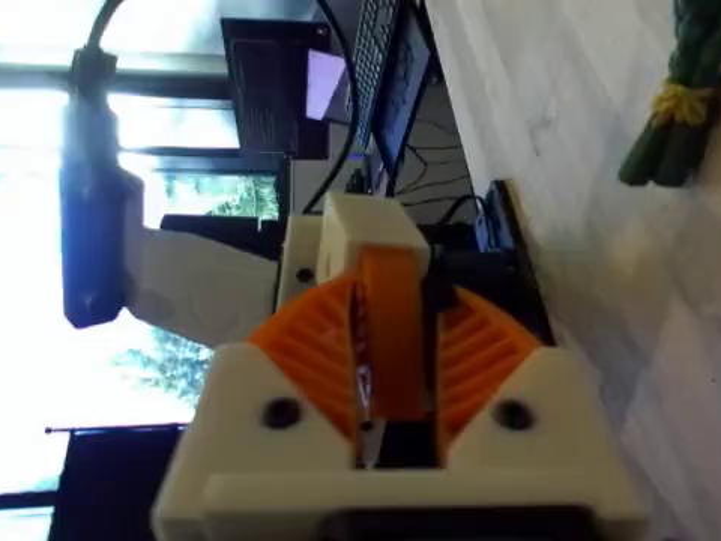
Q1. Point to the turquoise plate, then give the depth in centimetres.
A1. Turquoise plate not visible

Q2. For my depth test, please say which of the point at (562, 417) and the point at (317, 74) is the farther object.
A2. The point at (317, 74)

